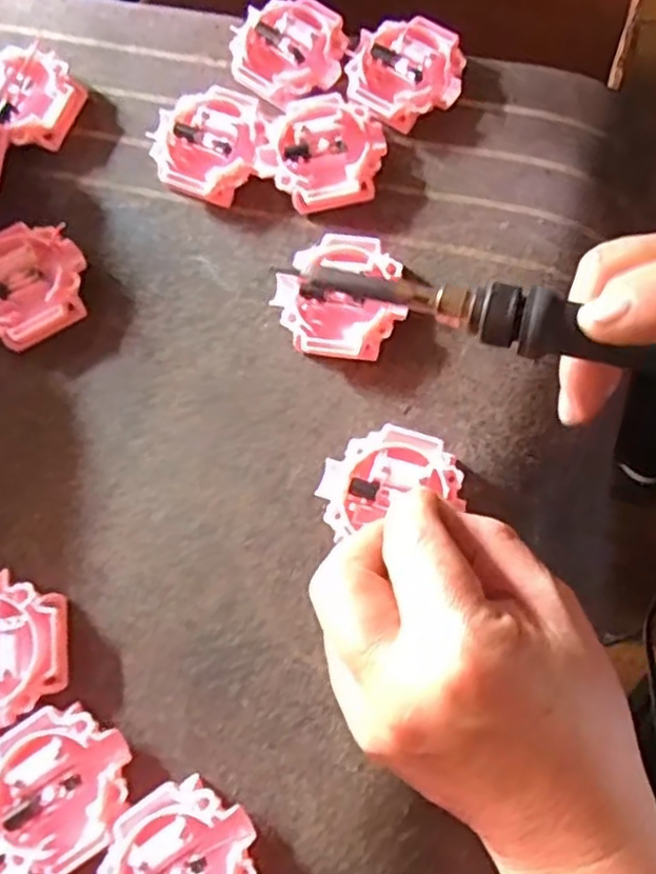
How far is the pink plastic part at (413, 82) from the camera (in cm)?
33.7
